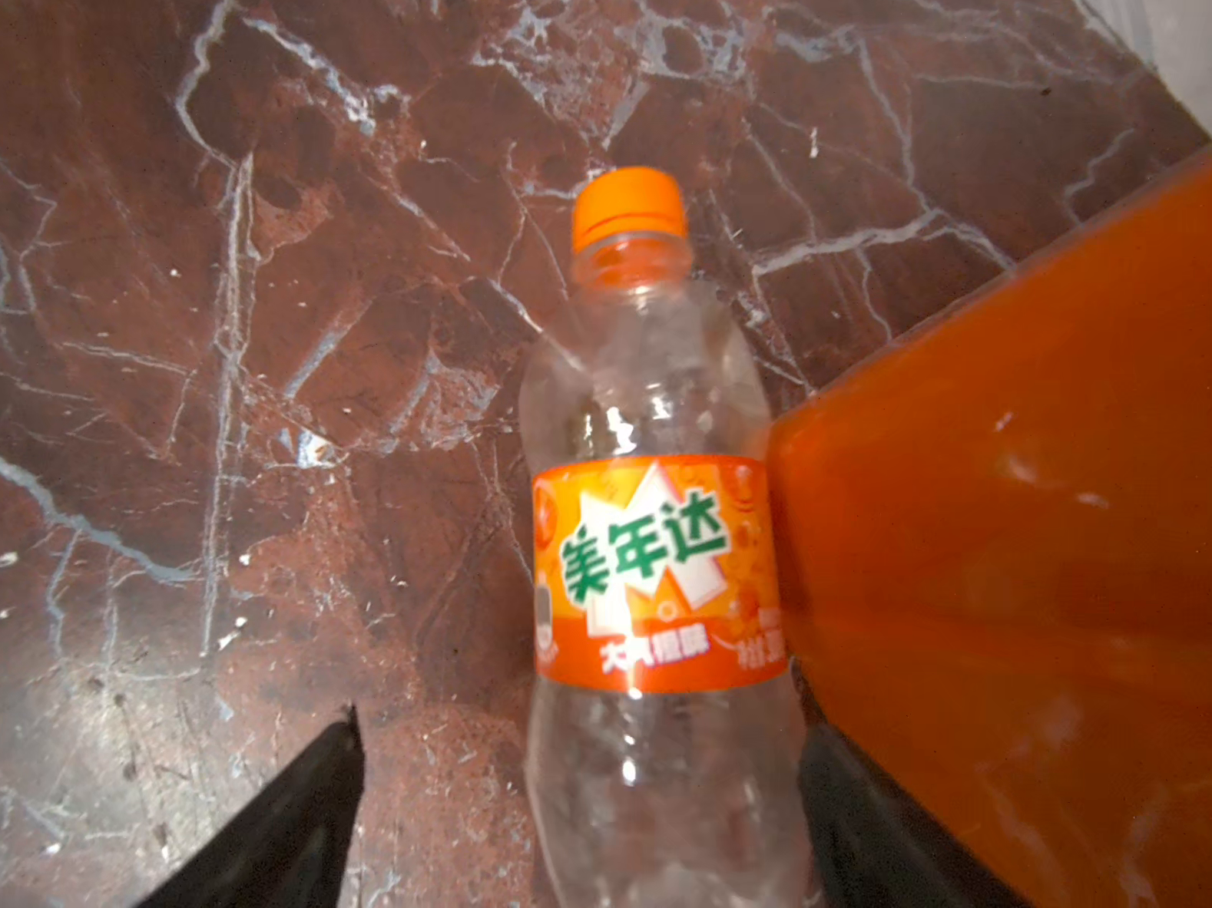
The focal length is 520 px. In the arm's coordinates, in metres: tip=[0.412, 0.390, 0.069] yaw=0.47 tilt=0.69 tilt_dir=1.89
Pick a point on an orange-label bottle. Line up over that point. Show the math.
Orange-label bottle: at (657, 570)
Going straight down, the gripper lands at: (559, 723)
Gap right in the image: about 0.016 m
Gap up in the image: about 0.030 m
Image right, in the arm's axes = (cos(yaw), sin(yaw)) = (cos(0.47), sin(0.47)) = (0.892, 0.453)
Image up, in the arm's axes = (-sin(yaw), cos(yaw)) = (-0.453, 0.892)
Move = gap right * image right + gap up * image up = 0.016 * (0.892, 0.453) + 0.030 * (-0.453, 0.892) = (0.001, 0.034) m
Target = tip + move = (0.412, 0.390) + (0.001, 0.034) = (0.413, 0.424) m
Distance to move = sqrt(0.001^2 + 0.034^2) = 0.034 m
Lined up to begin with (within 0.02 m)? 0.034 >= 0.02, so no
